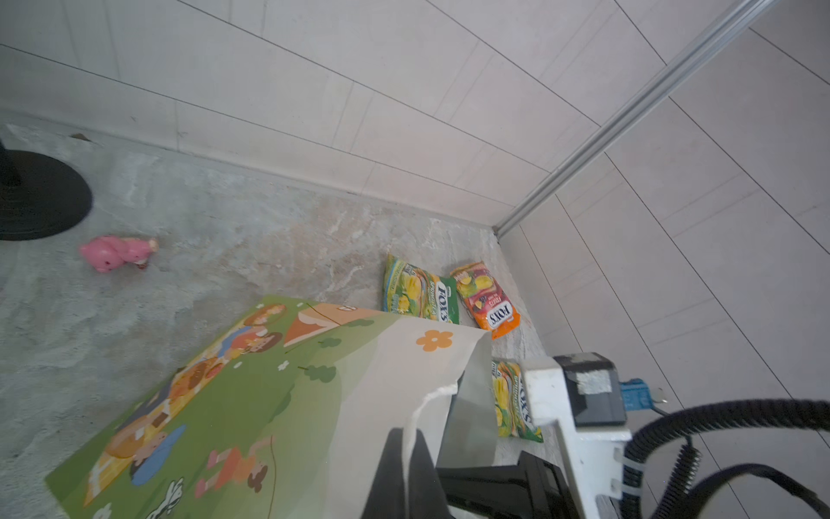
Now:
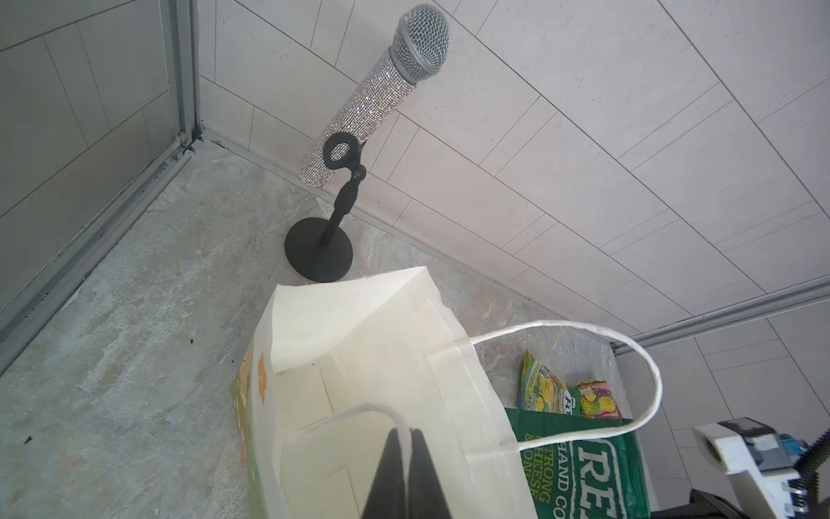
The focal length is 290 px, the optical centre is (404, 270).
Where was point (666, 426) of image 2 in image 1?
[546, 282]
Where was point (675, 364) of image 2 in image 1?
[544, 225]
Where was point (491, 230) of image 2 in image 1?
[306, 124]
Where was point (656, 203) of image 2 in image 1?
[464, 37]
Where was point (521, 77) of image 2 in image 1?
out of view
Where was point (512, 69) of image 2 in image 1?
out of view
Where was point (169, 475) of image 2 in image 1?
out of view
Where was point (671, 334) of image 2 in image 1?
[538, 199]
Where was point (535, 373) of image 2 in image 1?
[398, 273]
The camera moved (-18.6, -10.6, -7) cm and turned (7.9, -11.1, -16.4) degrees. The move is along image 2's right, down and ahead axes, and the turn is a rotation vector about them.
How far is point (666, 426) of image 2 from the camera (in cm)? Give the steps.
In image 1: (546, 282)
Lens distortion: small, but non-square pixels can throw off triangulation
Depth: about 70.4 cm
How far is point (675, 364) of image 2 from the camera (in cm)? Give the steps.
In image 1: (544, 225)
Lens distortion: small
With the camera's turn undone = (544, 225) rotated by (-7.9, 11.1, 16.4) degrees = (623, 317)
Parallax in x = 623 - 675 = -52 px
Pixels from centre = 623 - 404 = 219 px
Depth = (focal length * move right - pixels from centre * move ahead) / parallax = (290 * (-18.6) - 219 * (-7)) / (-52) = (-5394 - (-1533)) / (-52) = -3861 / (-52) = 74.2 cm
